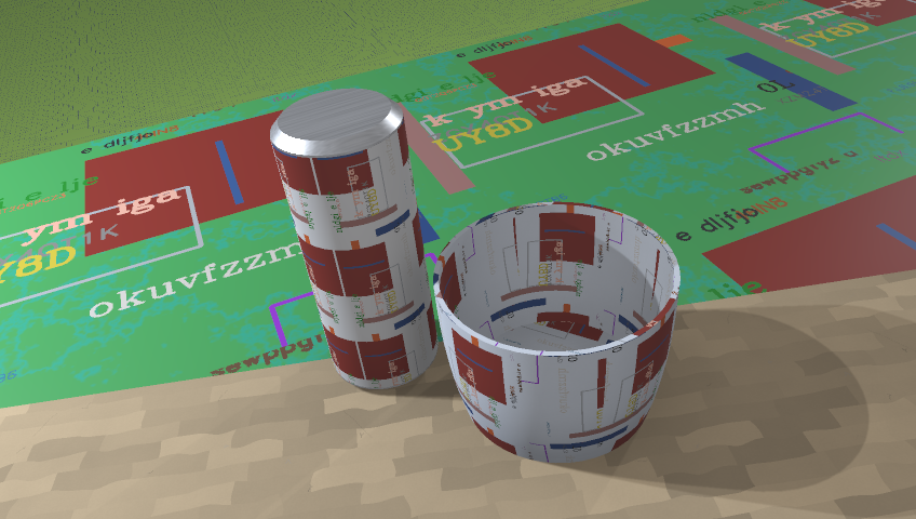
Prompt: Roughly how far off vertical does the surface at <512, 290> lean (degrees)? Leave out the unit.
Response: 7

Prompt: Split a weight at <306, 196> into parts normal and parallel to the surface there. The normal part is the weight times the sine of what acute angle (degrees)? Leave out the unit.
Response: 0

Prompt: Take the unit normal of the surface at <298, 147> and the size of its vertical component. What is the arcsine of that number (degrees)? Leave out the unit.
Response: 45

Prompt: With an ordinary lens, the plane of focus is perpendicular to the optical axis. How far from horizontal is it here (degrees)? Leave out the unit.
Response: 53

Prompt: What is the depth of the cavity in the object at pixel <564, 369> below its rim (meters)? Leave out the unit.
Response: 0.067

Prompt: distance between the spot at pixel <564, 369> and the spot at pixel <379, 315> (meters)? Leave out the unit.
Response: 0.091

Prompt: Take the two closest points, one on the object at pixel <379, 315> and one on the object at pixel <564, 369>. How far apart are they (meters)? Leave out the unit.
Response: 0.011

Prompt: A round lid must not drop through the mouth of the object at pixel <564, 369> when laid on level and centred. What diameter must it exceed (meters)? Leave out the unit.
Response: 0.095

